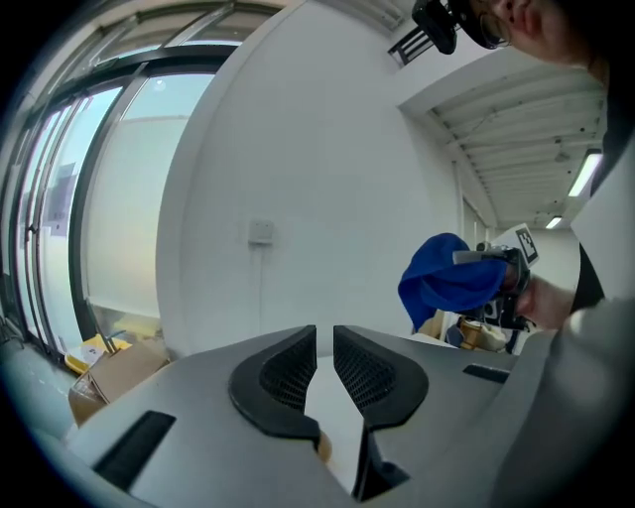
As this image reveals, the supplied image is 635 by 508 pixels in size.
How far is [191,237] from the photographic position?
1.347ft

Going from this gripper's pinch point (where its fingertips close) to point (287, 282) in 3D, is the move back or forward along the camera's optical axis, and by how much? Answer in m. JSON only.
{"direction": "forward", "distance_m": 0.454}

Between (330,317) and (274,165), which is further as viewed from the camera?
(330,317)

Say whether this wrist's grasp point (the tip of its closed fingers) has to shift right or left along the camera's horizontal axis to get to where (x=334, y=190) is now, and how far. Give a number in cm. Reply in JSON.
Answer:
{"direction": "right", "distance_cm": 5.4}

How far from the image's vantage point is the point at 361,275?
2.322 ft

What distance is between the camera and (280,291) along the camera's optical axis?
55.4 cm

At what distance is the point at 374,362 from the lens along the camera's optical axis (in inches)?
2.52

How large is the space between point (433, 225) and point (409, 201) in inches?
14.26

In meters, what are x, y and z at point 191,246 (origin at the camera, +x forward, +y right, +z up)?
(0.412, -0.432, 0.018)

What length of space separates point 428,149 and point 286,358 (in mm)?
1624

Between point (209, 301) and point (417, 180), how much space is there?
1.345 m

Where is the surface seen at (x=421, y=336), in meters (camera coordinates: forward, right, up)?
(0.698, 0.575, -0.489)

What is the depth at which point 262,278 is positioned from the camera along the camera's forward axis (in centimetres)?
52.5

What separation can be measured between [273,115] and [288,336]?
0.774m

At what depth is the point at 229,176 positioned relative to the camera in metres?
0.452

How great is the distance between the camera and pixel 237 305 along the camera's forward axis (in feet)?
1.599

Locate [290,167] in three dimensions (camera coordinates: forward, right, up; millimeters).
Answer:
(543, -121, 337)

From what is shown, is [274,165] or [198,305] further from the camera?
[274,165]

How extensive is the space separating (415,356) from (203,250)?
1.907ft

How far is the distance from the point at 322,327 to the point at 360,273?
310 millimetres

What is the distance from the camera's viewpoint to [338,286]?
0.657 m

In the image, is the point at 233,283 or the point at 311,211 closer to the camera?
the point at 233,283

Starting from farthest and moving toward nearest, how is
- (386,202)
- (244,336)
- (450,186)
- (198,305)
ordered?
(450,186) > (386,202) > (244,336) > (198,305)

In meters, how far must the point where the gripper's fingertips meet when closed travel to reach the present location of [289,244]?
0.476

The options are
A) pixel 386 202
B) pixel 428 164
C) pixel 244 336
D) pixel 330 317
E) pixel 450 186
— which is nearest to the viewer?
pixel 244 336

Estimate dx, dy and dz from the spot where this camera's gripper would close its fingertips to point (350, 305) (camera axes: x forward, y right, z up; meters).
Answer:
(0.579, 0.136, -0.202)

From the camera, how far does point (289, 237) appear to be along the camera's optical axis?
0.560 meters
